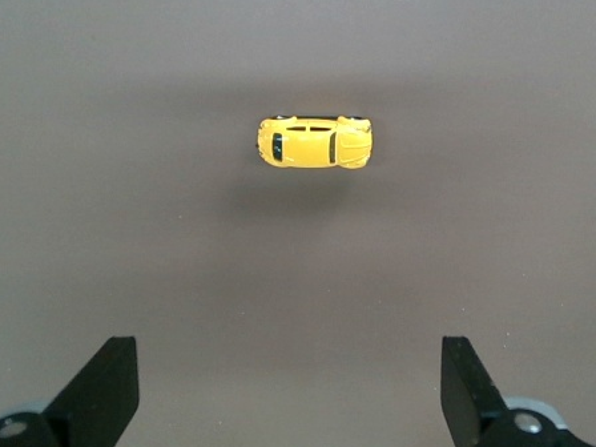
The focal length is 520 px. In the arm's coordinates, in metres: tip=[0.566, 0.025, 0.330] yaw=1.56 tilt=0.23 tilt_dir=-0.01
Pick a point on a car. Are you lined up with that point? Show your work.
Car: at (290, 140)
Where the gripper would land: (311, 104)
Offset right in the image ≈ -0.018 m
Offset up in the image ≈ -0.024 m
Image right, in the arm's axes = (cos(yaw), sin(yaw)) = (cos(1.56), sin(1.56)) = (0.011, 1.000)
Image up, in the arm's axes = (-sin(yaw), cos(yaw)) = (-1.000, 0.011)
Move = offset right × image right + offset up × image up = -0.018 × (0.011, 1.000) + (-0.024) × (-1.000, 0.011) = (0.024, -0.018) m
Goal = tip + move = (0.566, 0.025) + (0.024, -0.018) = (0.590, 0.007) m
Length of the move = √(0.024² + (-0.018)²) = 0.030 m
Lined up (within 0.02 m)? 0.030 ≥ 0.02, so no
